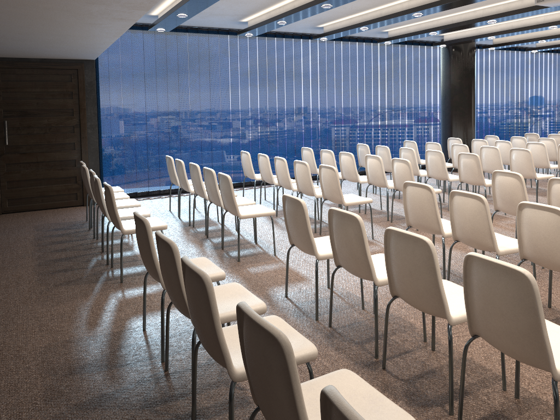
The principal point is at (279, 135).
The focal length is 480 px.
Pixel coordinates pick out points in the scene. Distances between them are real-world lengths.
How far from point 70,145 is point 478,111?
1010 centimetres

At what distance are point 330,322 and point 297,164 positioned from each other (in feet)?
9.71

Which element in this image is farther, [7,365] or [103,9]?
[103,9]

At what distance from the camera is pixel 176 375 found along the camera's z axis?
2830 millimetres

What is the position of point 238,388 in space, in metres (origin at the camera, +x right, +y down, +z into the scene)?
(-0.23, 1.42, 2.69)

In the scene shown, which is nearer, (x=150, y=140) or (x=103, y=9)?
(x=103, y=9)

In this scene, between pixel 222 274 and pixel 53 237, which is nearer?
pixel 222 274

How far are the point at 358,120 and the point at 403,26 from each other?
2.46 m

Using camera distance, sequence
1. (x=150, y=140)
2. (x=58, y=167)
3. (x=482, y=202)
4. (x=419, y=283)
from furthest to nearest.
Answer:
(x=150, y=140) → (x=58, y=167) → (x=482, y=202) → (x=419, y=283)

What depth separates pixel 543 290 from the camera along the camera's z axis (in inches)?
158

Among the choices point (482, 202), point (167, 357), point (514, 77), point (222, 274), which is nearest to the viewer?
point (167, 357)

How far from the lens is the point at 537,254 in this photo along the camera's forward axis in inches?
128

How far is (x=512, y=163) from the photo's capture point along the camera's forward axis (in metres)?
7.44

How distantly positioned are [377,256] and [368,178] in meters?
3.51

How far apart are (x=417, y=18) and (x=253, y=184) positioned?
14.8 ft

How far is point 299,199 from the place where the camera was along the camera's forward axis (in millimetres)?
3566

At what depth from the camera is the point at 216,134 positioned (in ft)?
30.6

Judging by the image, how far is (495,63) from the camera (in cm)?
1283

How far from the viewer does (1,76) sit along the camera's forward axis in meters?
7.49

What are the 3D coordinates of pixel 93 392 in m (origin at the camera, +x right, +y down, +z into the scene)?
(-1.04, 1.43, 2.68)

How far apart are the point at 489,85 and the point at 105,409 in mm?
12678

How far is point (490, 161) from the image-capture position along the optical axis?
305 inches

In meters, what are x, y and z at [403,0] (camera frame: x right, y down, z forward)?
(1.86, -2.03, 7.18)
